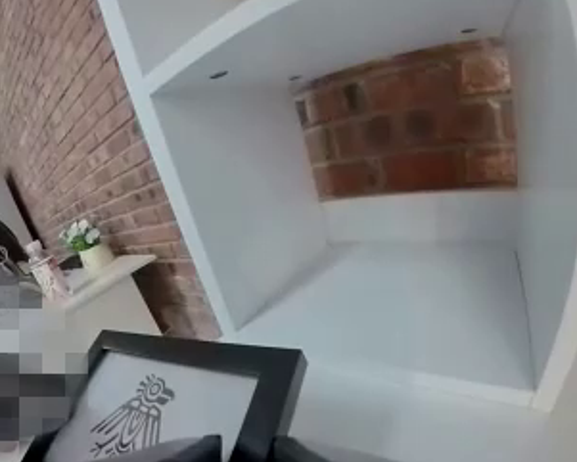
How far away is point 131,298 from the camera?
0.775 metres

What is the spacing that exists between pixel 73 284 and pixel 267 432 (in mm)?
971

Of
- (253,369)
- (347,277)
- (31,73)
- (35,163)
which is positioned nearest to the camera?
(253,369)

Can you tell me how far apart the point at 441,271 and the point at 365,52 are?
0.240 m

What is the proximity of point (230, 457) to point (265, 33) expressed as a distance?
231 millimetres

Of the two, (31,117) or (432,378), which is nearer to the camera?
(432,378)

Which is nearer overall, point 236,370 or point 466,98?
point 236,370

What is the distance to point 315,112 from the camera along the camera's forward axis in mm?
480

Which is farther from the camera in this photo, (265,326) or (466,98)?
(466,98)

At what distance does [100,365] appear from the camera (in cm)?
13.4

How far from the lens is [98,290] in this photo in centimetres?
69.5

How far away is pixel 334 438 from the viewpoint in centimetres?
15.7

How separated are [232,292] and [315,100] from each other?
349 mm

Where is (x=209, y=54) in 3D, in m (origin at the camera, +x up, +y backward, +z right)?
(0.119, -0.180, -0.048)

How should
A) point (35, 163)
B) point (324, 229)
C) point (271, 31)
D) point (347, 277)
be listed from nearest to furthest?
point (271, 31) < point (347, 277) < point (324, 229) < point (35, 163)

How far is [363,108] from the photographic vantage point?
44.0cm

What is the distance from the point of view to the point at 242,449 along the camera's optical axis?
0.093 m

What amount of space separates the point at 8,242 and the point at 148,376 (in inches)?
46.57

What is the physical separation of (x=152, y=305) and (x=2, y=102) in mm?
1480

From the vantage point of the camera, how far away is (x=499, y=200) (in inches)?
12.42

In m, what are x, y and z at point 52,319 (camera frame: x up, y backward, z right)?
(-0.206, -0.578, -0.610)

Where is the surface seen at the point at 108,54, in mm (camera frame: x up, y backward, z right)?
(491, -649, -451)

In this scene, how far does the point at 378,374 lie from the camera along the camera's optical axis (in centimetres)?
19.5
